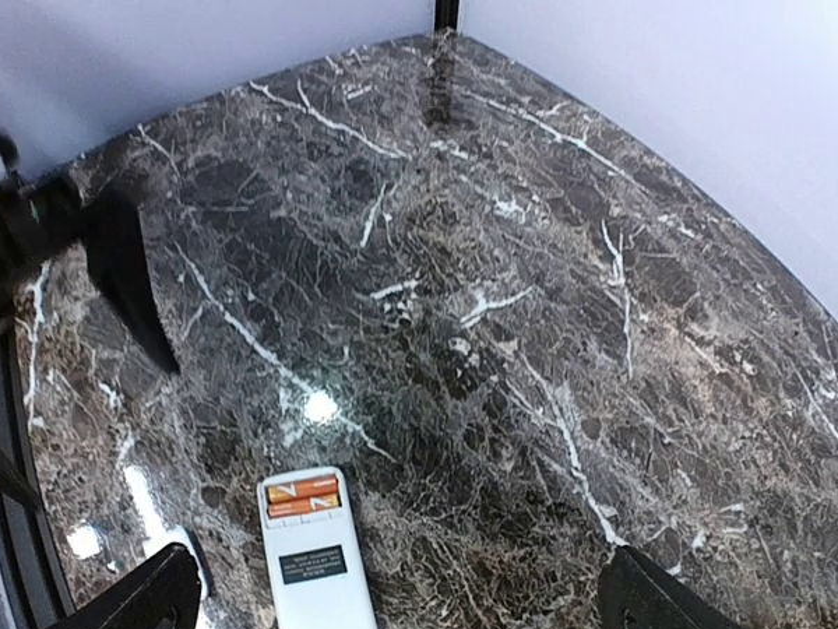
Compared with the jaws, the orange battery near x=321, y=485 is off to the left.
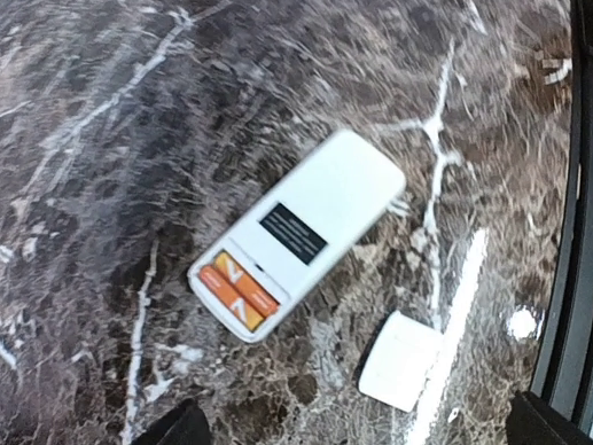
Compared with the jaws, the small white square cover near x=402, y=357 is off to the right.
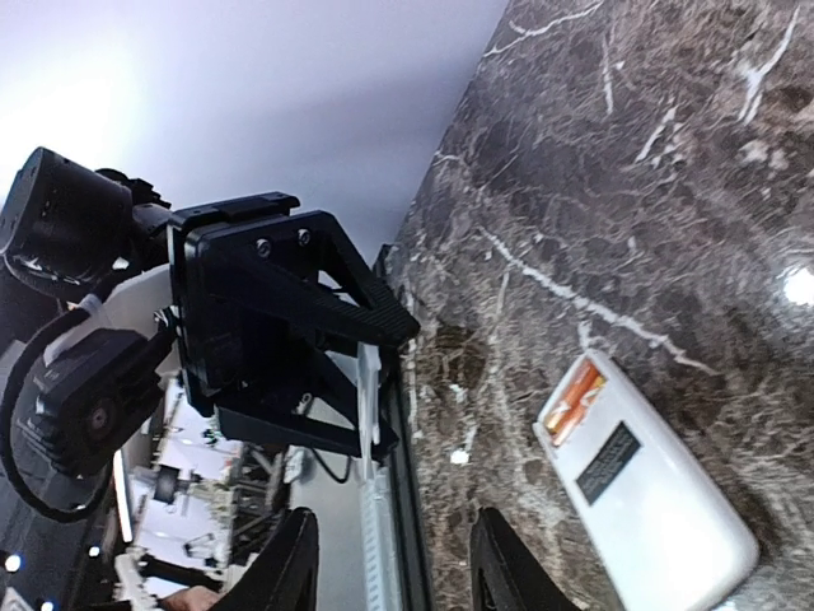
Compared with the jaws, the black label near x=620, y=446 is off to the right.
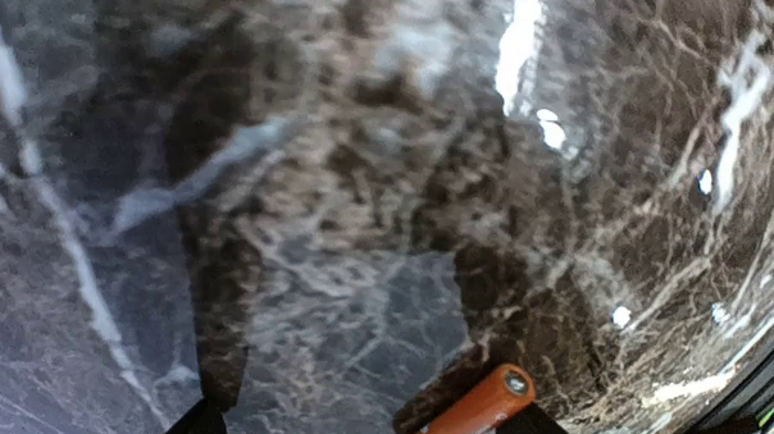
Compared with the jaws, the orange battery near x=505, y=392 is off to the right.
